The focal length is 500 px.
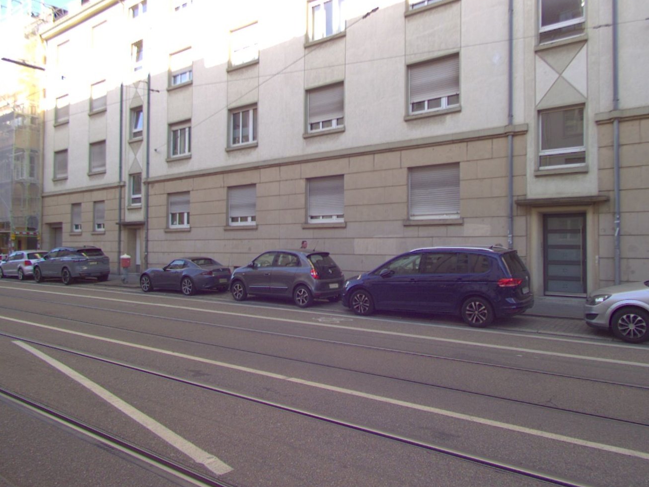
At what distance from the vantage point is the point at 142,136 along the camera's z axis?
26325 mm

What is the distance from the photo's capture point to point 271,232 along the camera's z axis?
19.1 meters

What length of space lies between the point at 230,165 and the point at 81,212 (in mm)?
12209

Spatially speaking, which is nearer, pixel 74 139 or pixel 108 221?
pixel 108 221

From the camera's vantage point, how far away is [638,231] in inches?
481

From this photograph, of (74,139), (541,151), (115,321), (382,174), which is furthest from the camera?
(74,139)

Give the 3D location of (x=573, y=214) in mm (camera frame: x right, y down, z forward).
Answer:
(6586, -754, 13493)

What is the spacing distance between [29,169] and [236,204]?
17.2 m

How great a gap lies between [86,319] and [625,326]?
10344 millimetres

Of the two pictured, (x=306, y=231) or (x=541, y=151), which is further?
(x=306, y=231)

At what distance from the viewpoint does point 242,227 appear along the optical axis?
65.3 feet

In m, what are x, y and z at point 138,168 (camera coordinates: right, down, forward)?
(-9.39, -3.67, 24.50)

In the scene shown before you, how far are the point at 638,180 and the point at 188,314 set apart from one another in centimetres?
1111

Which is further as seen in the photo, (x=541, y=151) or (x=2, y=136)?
(x=2, y=136)

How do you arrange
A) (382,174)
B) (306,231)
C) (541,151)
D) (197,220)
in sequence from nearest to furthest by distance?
(541,151) < (382,174) < (306,231) < (197,220)

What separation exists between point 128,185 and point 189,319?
660 inches

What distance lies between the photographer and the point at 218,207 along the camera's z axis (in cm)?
2086

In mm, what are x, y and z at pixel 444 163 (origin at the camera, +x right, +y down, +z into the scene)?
(3629, -2350, 15180)

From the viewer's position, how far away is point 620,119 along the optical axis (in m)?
12.4

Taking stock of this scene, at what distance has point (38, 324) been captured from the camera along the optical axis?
9.24 meters

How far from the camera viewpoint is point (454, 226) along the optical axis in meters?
14.9

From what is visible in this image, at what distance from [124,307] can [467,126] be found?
35.2ft

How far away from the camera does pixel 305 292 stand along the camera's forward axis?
44.2 ft
